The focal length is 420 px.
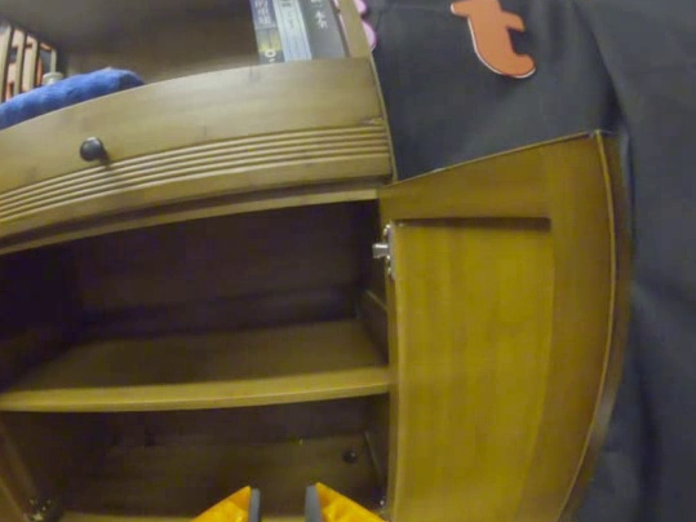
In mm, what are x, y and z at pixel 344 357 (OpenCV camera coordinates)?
(-3, 139, 510)

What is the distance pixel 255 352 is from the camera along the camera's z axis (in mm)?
543

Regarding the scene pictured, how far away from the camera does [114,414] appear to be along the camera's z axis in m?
0.66

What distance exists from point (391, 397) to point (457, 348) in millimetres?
181

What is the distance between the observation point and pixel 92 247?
2.090 feet

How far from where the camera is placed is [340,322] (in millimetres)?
665

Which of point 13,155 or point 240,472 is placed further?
point 240,472

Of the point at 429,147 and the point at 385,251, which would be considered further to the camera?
the point at 429,147

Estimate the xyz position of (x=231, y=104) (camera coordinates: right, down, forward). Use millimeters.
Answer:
(-101, -171, 351)

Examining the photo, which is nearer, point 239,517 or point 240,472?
point 239,517

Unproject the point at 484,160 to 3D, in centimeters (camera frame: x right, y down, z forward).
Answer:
(7.6, -6.3, 21.1)

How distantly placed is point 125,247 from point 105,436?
0.44m

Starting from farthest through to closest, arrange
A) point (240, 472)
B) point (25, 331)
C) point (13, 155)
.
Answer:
point (240, 472), point (25, 331), point (13, 155)

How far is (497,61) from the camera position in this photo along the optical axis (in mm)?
814

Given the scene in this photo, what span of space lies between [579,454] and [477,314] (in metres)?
0.12

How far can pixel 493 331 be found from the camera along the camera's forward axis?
22.5 centimetres

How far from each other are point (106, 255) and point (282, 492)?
0.56 meters

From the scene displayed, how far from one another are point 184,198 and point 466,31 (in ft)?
2.79

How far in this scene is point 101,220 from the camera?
0.34m

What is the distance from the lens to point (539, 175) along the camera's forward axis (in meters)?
0.17

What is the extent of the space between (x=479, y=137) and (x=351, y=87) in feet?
1.72

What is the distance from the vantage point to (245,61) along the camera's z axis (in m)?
0.68

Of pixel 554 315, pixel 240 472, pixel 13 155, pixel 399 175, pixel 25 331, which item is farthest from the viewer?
pixel 399 175
